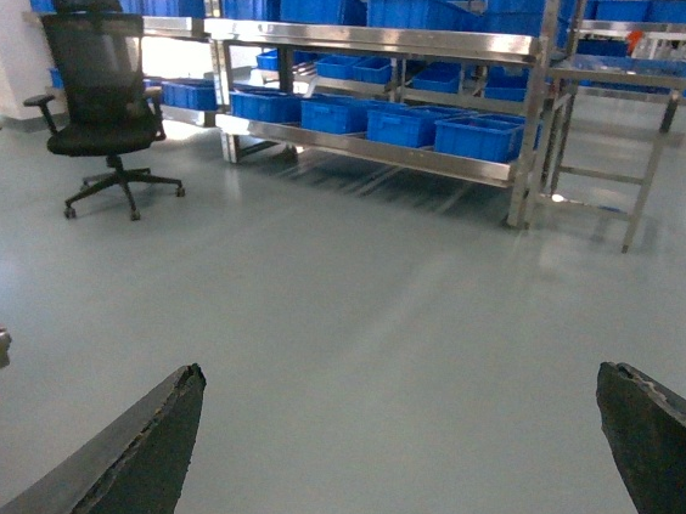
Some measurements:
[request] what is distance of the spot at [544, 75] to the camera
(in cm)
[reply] about 214.9 centimetres
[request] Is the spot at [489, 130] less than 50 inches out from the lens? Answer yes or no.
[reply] no
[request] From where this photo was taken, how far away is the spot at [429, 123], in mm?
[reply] about 2569 millimetres
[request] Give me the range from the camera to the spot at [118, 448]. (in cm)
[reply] about 7.3 centimetres
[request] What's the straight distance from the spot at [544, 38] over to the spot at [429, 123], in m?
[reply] about 0.673 metres
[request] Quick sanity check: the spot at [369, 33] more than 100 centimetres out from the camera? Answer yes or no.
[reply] yes
